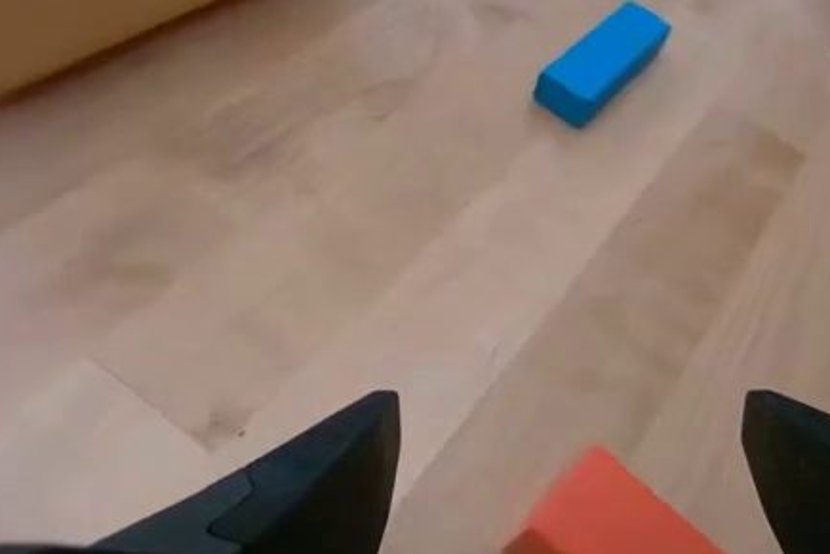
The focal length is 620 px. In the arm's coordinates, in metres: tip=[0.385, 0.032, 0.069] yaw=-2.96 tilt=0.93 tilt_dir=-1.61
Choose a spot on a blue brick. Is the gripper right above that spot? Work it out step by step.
Blue brick: at (604, 61)
Spot straight below the gripper: (474, 523)
Error right in the picture ≈ 0.045 m
Error up in the picture ≈ 0.183 m
Picture right, in the arm's axes = (cos(yaw), sin(yaw)) = (cos(-2.96), sin(-2.96)) = (-0.984, -0.181)
Picture up, in the arm's axes = (-sin(yaw), cos(yaw)) = (0.181, -0.984)
Move = error right × picture right + error up × picture up = 0.045 × (-0.984, -0.181) + 0.183 × (0.181, -0.984) = (-0.011, -0.188) m
New position = tip + move = (0.385, 0.032) + (-0.011, -0.188) = (0.374, -0.156) m
Distance to move = √((-0.011)² + (-0.188)²) = 0.188 m
Lined up (within 0.02 m)? 0.188 ≥ 0.02, so no
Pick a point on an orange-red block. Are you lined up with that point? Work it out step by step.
Orange-red block: at (612, 551)
Spot straight below the gripper: (474, 523)
Error right in the picture ≈ 0.026 m
Error up in the picture ≈ -0.012 m
Picture right, in the arm's axes = (cos(yaw), sin(yaw)) = (cos(-2.96), sin(-2.96)) = (-0.984, -0.181)
Picture up, in the arm's axes = (-sin(yaw), cos(yaw)) = (0.181, -0.984)
Move = error right × picture right + error up × picture up = 0.026 × (-0.984, -0.181) + (-0.012) × (0.181, -0.984) = (-0.028, 0.007) m
New position = tip + move = (0.385, 0.032) + (-0.028, 0.007) = (0.357, 0.039) m
Distance to move = √((-0.028)² + 0.007²) = 0.029 m
Lined up (within 0.02 m)? 0.029 ≥ 0.02, so no
